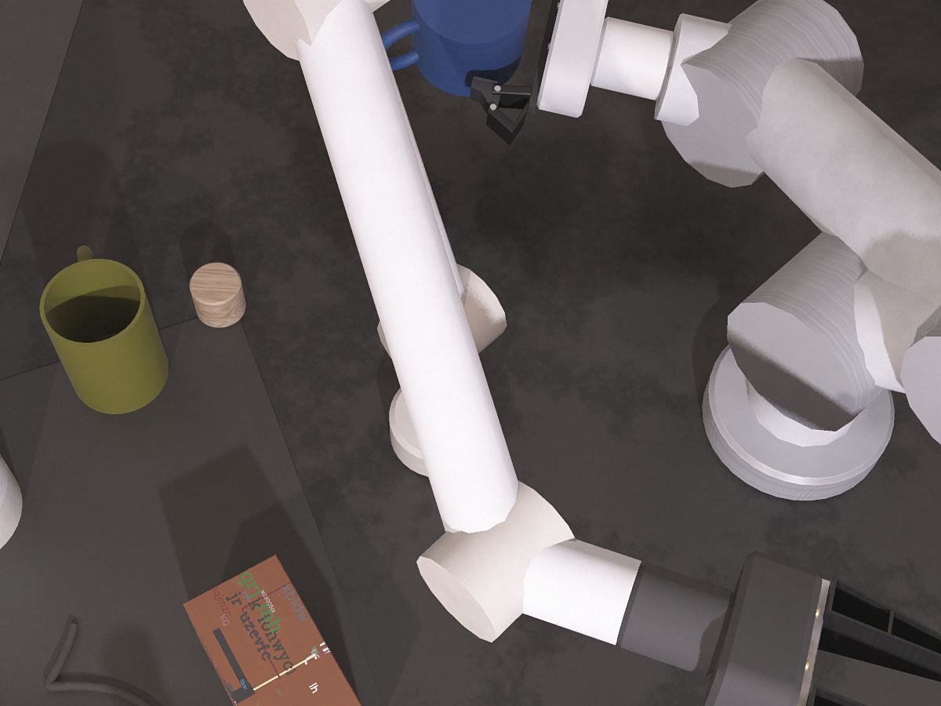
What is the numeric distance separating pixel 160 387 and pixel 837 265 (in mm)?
502

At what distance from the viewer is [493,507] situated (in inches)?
26.67

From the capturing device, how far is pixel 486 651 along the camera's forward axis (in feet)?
3.05

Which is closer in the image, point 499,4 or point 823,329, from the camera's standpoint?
point 823,329

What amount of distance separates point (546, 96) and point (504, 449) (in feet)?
1.27

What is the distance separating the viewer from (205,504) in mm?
979

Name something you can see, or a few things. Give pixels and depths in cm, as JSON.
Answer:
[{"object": "cylinder", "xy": [217, 294], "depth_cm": 102.7}]

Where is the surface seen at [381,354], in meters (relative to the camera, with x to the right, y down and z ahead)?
(-0.069, 0.002, 1.047)

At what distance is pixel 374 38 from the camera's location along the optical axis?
69.6 centimetres

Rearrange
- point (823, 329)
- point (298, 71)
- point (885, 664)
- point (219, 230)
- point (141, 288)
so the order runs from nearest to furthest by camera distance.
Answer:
point (885, 664)
point (823, 329)
point (141, 288)
point (219, 230)
point (298, 71)

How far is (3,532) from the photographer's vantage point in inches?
37.37

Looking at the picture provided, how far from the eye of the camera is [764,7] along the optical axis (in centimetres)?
99.7

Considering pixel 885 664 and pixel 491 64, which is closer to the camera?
pixel 885 664

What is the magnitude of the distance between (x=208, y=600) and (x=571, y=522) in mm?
270

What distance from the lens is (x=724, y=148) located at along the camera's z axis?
99.5 centimetres

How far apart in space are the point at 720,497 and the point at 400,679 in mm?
270

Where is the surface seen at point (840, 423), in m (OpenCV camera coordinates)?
(0.239, 0.045, 0.873)

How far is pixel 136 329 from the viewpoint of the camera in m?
0.94
